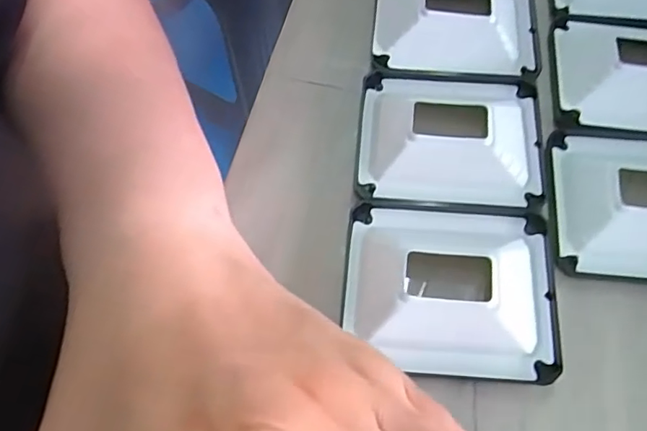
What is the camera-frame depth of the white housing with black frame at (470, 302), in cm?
20.9
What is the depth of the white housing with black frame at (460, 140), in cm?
24.2
